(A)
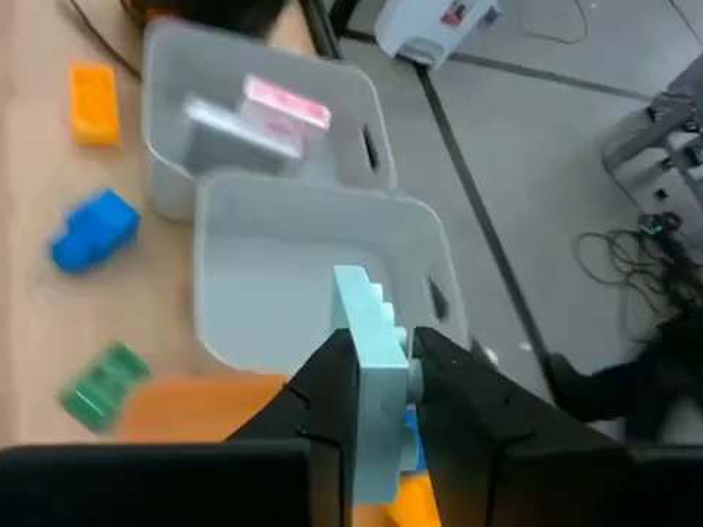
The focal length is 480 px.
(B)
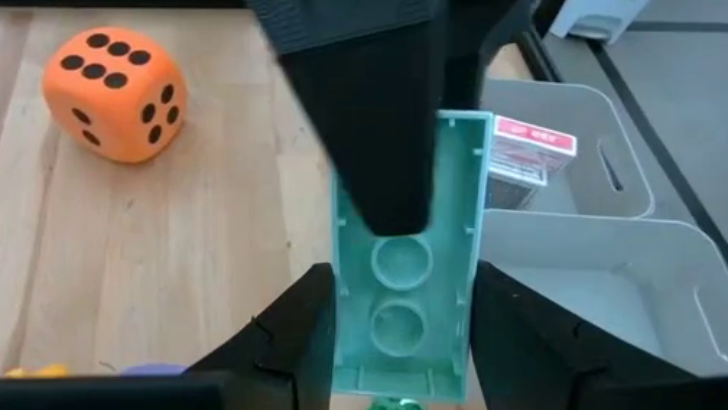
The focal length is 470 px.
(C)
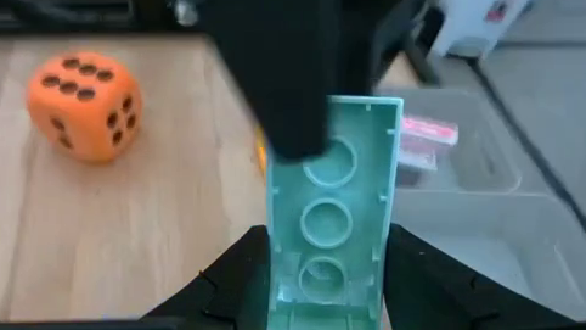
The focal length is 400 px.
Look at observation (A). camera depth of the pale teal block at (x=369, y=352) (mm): 92
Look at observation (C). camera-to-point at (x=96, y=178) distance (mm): 396
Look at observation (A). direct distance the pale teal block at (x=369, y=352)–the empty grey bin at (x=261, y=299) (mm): 297
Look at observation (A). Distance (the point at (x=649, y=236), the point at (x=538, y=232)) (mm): 796
